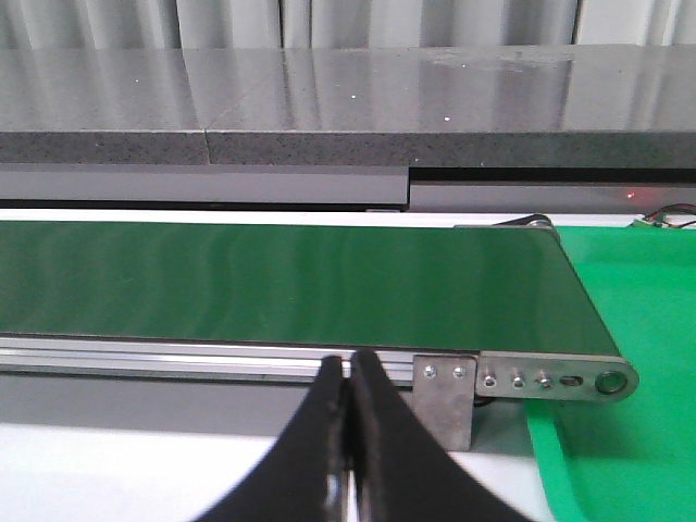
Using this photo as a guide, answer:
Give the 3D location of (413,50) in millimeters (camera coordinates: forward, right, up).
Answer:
(1014, 117, 377)

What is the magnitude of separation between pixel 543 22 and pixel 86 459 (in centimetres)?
102.6

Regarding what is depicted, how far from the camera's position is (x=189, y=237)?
1.330ft

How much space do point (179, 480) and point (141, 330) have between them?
3.37 inches

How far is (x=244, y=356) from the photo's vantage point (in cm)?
29.7

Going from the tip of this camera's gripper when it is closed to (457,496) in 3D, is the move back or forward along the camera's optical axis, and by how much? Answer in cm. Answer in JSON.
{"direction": "back", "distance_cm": 5.2}

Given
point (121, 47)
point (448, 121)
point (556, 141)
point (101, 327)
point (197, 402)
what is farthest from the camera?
point (121, 47)

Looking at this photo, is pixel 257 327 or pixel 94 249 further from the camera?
pixel 94 249

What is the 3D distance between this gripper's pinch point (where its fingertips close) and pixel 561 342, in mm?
200

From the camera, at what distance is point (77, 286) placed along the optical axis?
34.9 centimetres

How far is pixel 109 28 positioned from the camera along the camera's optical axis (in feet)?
3.776

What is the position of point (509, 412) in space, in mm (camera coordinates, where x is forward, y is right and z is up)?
(327, 96, -99)

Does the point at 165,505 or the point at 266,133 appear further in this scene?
the point at 266,133

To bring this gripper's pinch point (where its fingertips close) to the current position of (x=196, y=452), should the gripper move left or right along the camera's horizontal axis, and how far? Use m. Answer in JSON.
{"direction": "left", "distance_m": 0.091}

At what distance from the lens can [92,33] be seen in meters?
1.154

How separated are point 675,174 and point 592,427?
36.3 cm

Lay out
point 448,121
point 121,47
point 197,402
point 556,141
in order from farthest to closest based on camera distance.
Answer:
point 121,47 > point 448,121 > point 556,141 > point 197,402

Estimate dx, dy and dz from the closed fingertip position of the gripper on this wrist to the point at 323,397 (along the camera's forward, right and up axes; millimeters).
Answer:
(-24, -6, 6)

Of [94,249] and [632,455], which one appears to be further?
[94,249]

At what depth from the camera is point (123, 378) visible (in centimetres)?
36.3

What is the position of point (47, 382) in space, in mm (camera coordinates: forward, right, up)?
(366, -208, -90)

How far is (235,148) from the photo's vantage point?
56.9cm

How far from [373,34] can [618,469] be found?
928mm

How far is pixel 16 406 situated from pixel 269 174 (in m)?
0.329

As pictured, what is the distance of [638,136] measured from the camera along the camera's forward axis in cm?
52.6

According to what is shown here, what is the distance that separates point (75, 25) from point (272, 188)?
86.1 centimetres

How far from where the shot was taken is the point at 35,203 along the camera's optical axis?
25.01 inches
